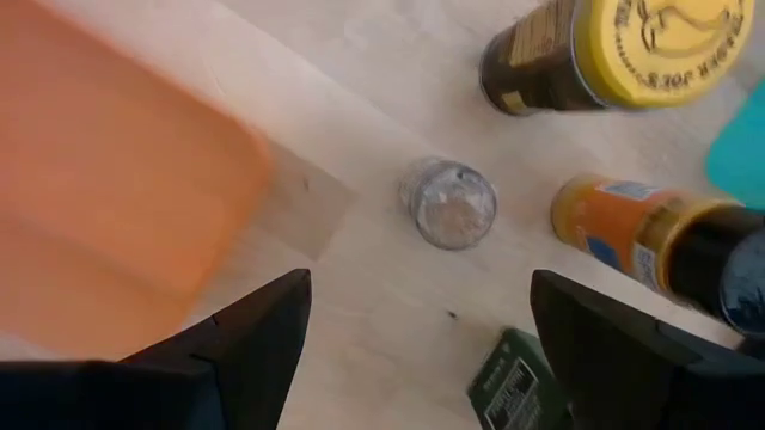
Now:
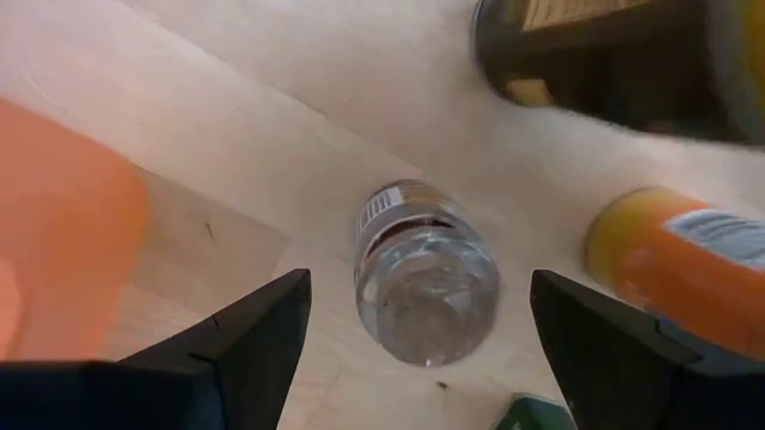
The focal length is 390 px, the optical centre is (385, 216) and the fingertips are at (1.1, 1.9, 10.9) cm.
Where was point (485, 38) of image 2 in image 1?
[487, 72]
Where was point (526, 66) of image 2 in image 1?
[510, 84]
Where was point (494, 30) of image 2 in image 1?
[493, 67]
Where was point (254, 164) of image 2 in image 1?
[339, 141]
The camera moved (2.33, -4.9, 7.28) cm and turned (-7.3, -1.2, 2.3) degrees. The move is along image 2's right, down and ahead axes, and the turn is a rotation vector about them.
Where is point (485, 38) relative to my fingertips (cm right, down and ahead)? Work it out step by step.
Match in image 1: (487, 72)
Lens distortion: small
Corrected for the turn = (487, 72) rotated by (7.3, 1.2, -2.3) degrees = (495, 7)
Parallax in y = 7 - 38 = -31 px
Pixels from centre = 7 - 216 = -209 px
Depth = (focal length * move down - pixels from centre * move ahead) / parallax = (390 * (-4.9) - (-209) * 7.28) / (-31) = (-1911 - (-1521.52)) / (-31) = -389.48 / (-31) = 12.6 cm
Right of the camera = (x - centre x) * depth / focal length = (485 - 385) * 12.6 / 390 = 3.2 cm
Down from the camera = (y - centre y) * depth / focal length = (38 - 216) * 12.6 / 390 = -5.8 cm
Offset = (right, down, depth) - fingertips = (3.2, -5.8, 12.6) - (1.1, 1.9, 10.9) = (2.1, -7.7, 1.7) cm
If I closed now, would that point be between the fingertips? no
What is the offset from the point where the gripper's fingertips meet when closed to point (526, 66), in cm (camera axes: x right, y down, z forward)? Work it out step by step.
Match in image 1: (510, 84)
Lens distortion: small
Corrected for the turn = (510, 84) rotated by (7.3, 1.2, -2.3) degrees = (519, 19)
Parallax in y = 19 - 66 = -47 px
Pixels from centre = 19 - 216 = -197 px
Depth = (focal length * move down - pixels from centre * move ahead) / parallax = (390 * (-4.9) - (-197) * 7.28) / (-47) = (-1911 - (-1434.16)) / (-47) = -476.84 / (-47) = 10.1 cm
Right of the camera = (x - centre x) * depth / focal length = (526 - 385) * 10.1 / 390 = 3.7 cm
Down from the camera = (y - centre y) * depth / focal length = (66 - 216) * 10.1 / 390 = -3.9 cm
Offset = (right, down, depth) - fingertips = (3.7, -3.9, 10.1) - (1.1, 1.9, 10.9) = (2.6, -5.8, -0.8) cm
If I closed now, would that point be between the fingertips? no
